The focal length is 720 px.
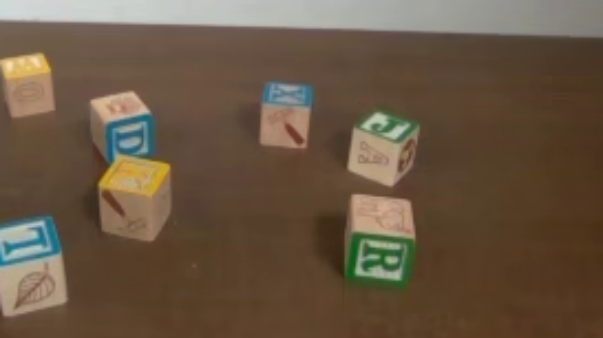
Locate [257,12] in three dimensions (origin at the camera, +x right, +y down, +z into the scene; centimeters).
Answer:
(-4.0, -13.8, 62.1)

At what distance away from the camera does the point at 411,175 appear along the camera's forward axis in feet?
1.491

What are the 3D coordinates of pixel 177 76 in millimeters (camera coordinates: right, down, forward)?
(-95, -71, 539)

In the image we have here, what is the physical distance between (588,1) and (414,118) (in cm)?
24.4

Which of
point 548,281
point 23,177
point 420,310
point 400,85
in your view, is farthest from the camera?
point 400,85

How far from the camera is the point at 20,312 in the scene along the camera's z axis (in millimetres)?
326

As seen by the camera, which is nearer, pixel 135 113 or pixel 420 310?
pixel 420 310

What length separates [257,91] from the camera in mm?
529

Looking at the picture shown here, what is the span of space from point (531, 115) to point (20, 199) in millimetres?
354

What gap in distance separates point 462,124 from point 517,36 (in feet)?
0.619

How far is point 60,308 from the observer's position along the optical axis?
1.087 ft

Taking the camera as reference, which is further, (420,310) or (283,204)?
(283,204)

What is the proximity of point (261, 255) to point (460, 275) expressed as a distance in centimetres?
10.1

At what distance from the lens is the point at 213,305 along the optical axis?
34.4cm

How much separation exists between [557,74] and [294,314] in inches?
14.05

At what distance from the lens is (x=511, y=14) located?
65.0cm

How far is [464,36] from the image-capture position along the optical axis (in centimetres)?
64.5

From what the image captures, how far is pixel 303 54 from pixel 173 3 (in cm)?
12.4

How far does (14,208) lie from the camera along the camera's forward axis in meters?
0.388

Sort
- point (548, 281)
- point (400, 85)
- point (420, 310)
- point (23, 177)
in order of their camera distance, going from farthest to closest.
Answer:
point (400, 85)
point (23, 177)
point (548, 281)
point (420, 310)

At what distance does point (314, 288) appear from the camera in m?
0.362

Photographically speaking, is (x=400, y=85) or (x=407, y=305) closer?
(x=407, y=305)

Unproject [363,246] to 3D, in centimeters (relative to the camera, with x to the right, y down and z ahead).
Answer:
(2.9, 3.7, 36.0)
